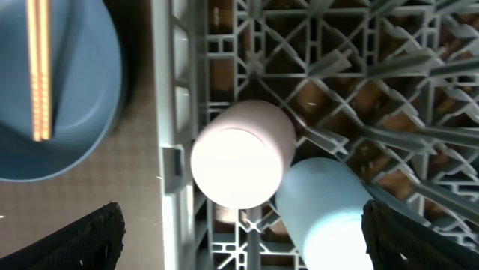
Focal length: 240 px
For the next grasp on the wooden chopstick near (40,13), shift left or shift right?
Left.
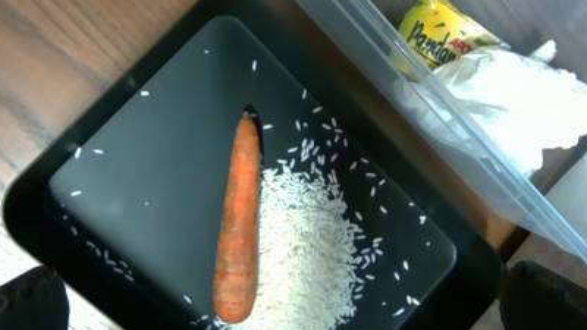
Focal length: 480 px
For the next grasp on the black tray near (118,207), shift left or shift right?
Left.
